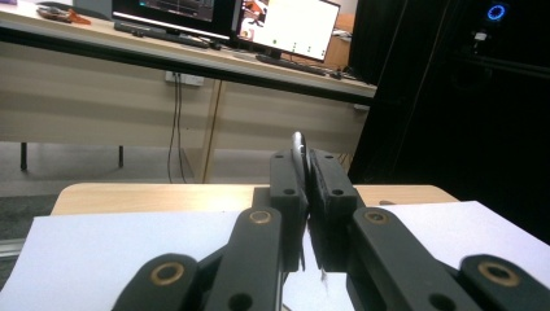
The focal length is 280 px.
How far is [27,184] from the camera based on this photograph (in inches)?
48.37

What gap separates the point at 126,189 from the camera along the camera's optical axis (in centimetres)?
40.1

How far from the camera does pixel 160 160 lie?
167.5 cm

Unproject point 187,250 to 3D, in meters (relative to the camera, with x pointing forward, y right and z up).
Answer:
(0.300, -0.094, -0.101)

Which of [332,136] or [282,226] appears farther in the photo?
[332,136]

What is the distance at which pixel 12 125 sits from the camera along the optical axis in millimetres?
1052

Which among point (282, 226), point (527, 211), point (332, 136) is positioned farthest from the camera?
point (332, 136)

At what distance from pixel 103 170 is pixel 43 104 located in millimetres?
476

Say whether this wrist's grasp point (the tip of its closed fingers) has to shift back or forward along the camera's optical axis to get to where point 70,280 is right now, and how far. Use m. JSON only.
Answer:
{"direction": "forward", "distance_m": 0.126}

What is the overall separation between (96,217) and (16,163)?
4.760 ft

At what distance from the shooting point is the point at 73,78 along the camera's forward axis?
3.497 ft

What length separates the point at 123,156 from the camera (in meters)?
1.602

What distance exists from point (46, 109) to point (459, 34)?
69.74 inches

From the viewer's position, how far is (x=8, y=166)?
1.302 m

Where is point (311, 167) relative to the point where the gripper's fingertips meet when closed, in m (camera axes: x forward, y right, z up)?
(-0.016, 0.003, 0.003)

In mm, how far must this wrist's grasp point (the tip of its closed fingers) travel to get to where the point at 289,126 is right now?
1539

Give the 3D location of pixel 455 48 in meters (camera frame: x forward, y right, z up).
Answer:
(1.295, 0.837, 0.498)

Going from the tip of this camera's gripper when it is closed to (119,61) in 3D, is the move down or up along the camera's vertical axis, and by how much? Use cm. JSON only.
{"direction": "up", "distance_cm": 29.5}

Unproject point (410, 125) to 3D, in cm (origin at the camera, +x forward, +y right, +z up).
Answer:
(144.9, 69.8, 15.9)

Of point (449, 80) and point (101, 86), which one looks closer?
point (101, 86)

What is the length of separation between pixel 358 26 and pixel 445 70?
2.706ft

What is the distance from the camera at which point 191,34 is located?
1.455m

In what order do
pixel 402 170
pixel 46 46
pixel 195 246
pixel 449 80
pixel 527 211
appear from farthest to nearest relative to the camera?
pixel 402 170, pixel 449 80, pixel 527 211, pixel 46 46, pixel 195 246

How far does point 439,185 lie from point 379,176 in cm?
30.1

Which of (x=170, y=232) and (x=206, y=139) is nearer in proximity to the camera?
(x=170, y=232)

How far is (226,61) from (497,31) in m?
1.170

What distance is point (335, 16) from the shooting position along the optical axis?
1699mm
